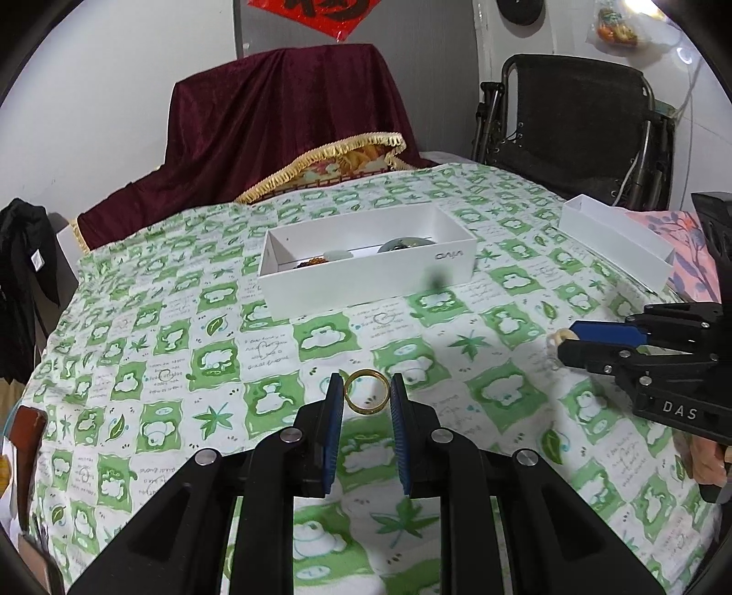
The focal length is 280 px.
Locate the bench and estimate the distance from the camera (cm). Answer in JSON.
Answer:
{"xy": [137, 365], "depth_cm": 19.2}

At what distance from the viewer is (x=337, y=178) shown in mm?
535

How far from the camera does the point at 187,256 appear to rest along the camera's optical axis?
34.8 centimetres

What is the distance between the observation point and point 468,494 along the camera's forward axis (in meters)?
0.053

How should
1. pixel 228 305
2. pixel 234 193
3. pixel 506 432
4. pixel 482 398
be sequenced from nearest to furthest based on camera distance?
pixel 506 432, pixel 482 398, pixel 228 305, pixel 234 193

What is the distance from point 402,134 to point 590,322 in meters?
0.524

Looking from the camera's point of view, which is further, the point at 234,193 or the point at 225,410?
the point at 234,193

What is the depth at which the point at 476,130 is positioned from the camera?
2.407ft

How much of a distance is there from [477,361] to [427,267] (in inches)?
3.54

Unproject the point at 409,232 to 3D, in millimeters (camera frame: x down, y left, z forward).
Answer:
(-90, -49, 309)

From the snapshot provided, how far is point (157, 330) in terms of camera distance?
0.742ft

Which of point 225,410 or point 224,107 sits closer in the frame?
point 225,410

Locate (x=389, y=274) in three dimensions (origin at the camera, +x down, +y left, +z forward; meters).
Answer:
(-0.030, -0.019, 0.227)

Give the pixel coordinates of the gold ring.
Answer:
[367,397]

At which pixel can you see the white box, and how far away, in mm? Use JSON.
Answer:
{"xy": [366, 270], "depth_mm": 219}

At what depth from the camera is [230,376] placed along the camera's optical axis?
186mm

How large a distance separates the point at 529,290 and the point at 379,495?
21.8 centimetres

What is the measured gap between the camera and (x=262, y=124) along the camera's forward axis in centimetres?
40.3

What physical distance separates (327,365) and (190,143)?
18.37 inches

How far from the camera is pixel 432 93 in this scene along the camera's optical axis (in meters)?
0.698
